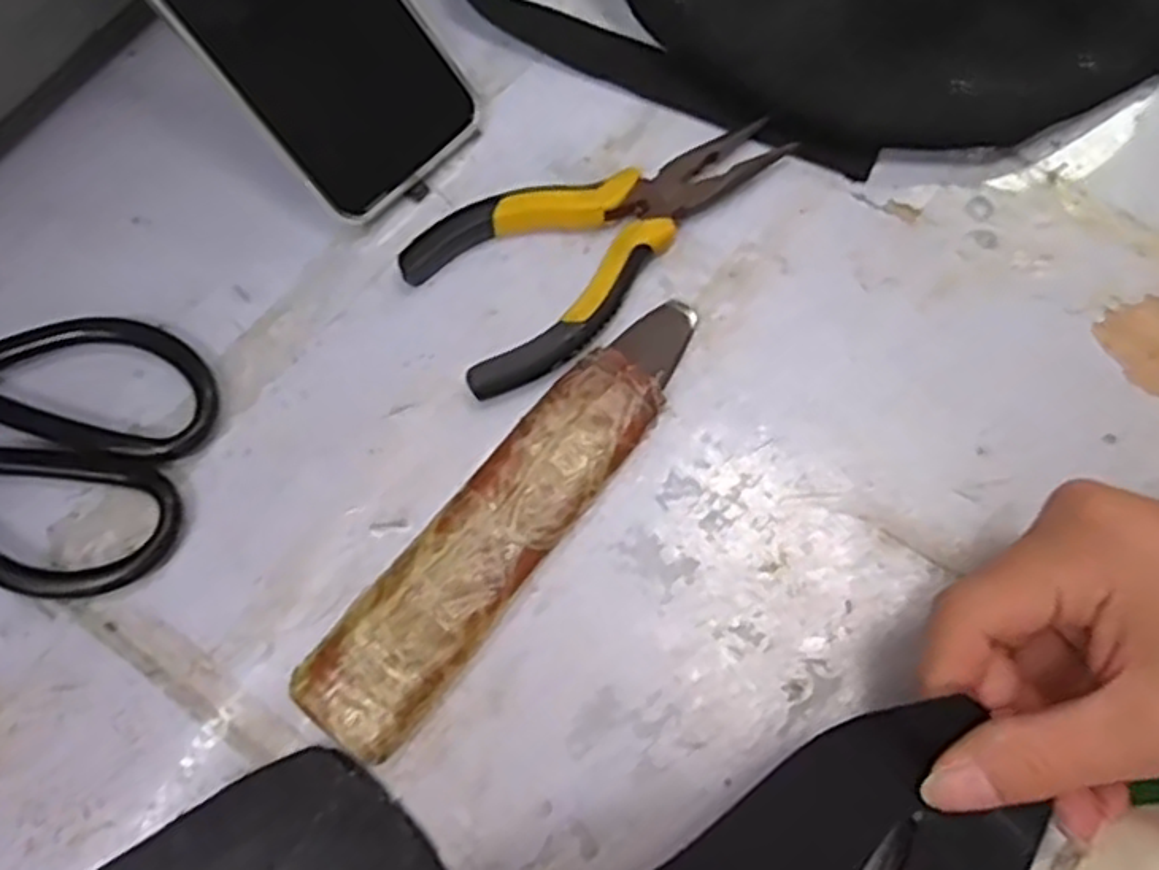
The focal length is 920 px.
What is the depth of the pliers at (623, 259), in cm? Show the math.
Opposite edges: (401, 273), (796, 144)
True span parallel to the image plane: about 15.9 cm
Span in the image = sqrt((796 - 401)^2 + (273 - 144)^2) = 416 px
Distance from the camera = focal length * true span / span in the image = 920 * 15.9 / 416 = 35.2 cm
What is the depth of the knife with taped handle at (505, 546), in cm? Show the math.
Opposite edges: (694, 315), (326, 733)
True span parallel to the image plane: about 19.5 cm
Span in the image = sqrt((694 - 326)^2 + (733 - 315)^2) = 557 px
Distance from the camera = focal length * true span / span in the image = 920 * 19.5 / 557 = 32.2 cm
